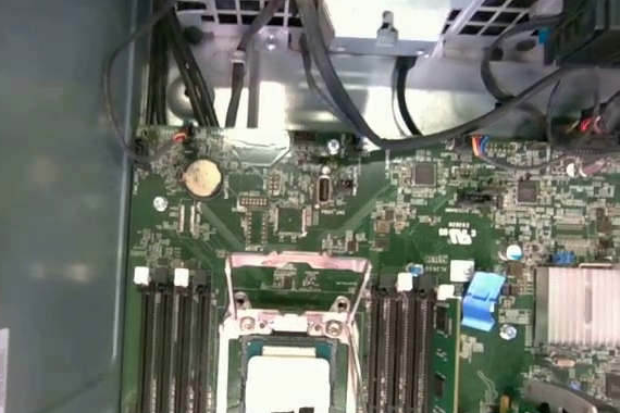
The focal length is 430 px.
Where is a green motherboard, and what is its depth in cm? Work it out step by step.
Location: (435, 215)
Endpoints: (125, 309), (535, 309)
Apparent size = 535 - 125 = 410 px
Real size ≈ 22.5 cm
Distance = focal length × real size / apparent size = 430 × 22.5 / 410 = 23.6 cm
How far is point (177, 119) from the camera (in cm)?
25.8
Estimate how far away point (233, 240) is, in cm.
23.8
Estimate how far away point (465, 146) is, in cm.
24.0
